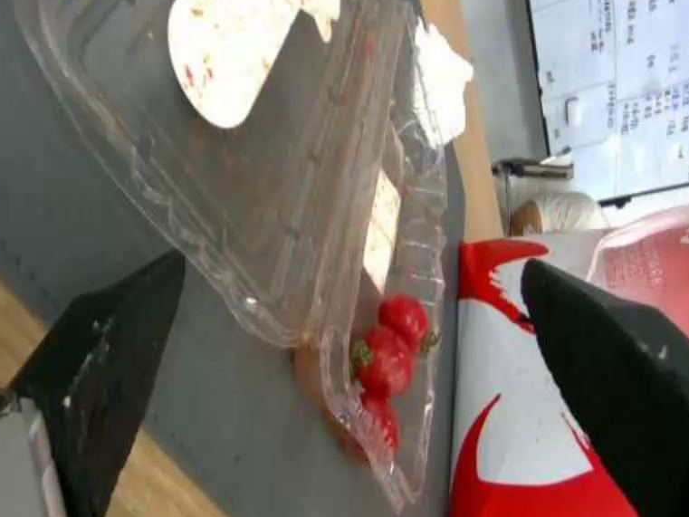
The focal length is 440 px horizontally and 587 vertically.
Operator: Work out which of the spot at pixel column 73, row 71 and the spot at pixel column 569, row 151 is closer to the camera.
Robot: The spot at pixel column 73, row 71
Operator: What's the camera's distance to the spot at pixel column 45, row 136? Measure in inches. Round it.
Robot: 4 inches
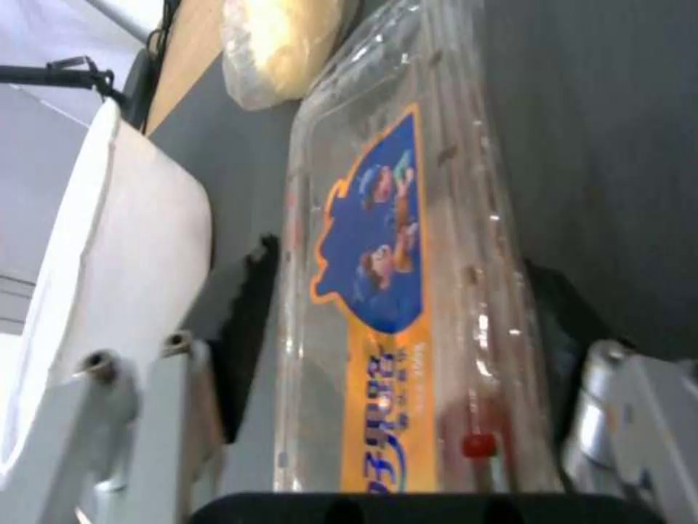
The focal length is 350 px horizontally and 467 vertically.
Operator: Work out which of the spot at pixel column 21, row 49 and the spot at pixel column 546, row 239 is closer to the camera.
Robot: The spot at pixel column 546, row 239
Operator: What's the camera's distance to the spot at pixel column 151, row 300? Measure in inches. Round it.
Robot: 10 inches
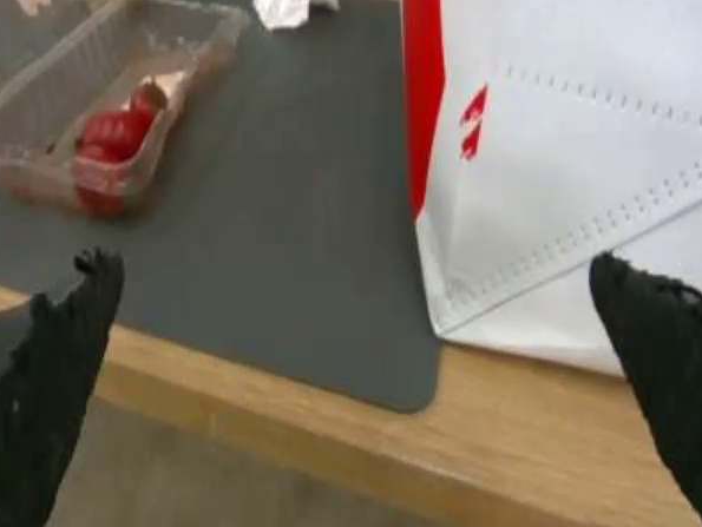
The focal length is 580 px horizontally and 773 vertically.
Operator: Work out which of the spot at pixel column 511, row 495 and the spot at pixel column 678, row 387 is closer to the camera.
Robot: The spot at pixel column 678, row 387
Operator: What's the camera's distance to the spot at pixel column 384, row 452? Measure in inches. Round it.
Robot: 9 inches
